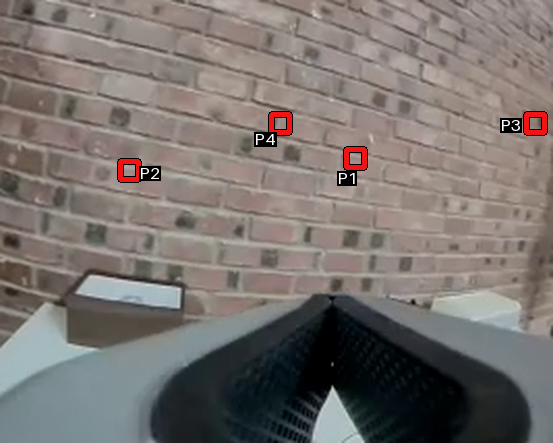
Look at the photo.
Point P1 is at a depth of 711mm.
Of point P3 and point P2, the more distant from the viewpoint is point P3.
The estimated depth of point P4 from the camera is 651mm.
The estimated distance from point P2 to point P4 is 324mm.
